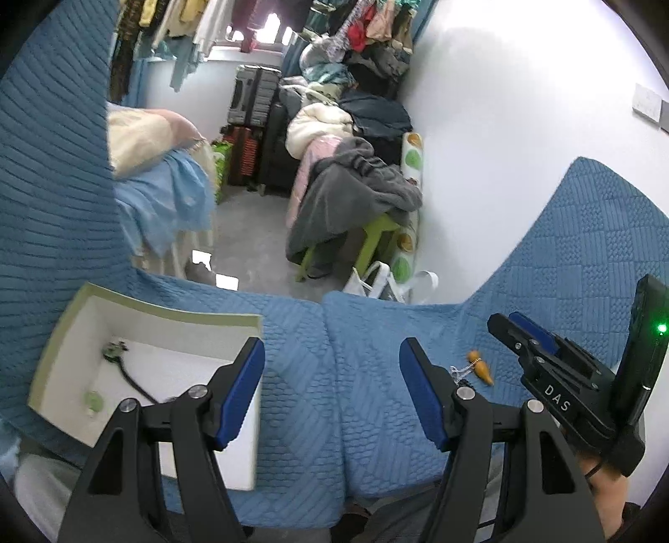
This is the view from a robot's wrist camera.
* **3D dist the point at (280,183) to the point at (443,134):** 41.0 inches.
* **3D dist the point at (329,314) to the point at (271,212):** 46.4 inches.
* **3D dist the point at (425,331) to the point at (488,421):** 18.1 inches.
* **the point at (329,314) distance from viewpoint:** 17.0 inches.
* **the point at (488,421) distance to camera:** 2.3 inches.
